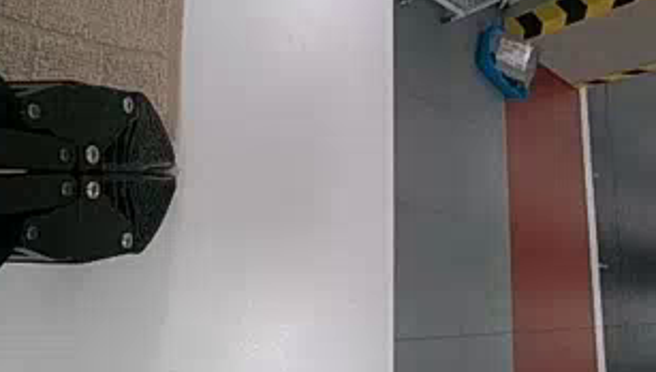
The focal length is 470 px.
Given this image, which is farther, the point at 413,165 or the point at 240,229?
the point at 413,165

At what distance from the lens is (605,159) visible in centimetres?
284.1

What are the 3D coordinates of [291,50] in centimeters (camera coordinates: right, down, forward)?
(-2.2, -8.1, 27.5)

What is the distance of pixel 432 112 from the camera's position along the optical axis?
172.5 cm

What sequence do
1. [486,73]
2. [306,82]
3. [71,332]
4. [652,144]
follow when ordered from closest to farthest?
[71,332], [306,82], [486,73], [652,144]

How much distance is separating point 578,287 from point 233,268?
252.4cm

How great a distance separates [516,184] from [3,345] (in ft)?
6.972

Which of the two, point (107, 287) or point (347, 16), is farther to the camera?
point (347, 16)

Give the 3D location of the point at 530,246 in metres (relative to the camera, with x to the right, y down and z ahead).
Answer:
(0.910, 0.272, 2.081)

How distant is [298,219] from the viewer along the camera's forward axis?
26.4 cm

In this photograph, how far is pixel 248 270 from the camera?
0.241 metres

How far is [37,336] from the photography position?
18.0 centimetres

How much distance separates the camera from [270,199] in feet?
0.835

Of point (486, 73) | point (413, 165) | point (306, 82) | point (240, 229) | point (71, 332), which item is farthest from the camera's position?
point (486, 73)

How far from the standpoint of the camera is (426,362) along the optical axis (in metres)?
1.533

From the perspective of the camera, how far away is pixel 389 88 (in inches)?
12.95

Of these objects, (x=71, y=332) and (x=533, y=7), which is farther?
(x=533, y=7)

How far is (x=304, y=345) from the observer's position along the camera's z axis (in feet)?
0.845

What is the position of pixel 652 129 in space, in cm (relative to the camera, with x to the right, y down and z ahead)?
(255.5, -44.6, 359.5)

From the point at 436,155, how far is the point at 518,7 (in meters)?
0.947

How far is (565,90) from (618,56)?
33.2 cm

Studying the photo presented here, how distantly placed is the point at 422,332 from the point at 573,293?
1.181 metres

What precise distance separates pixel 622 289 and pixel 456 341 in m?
1.695
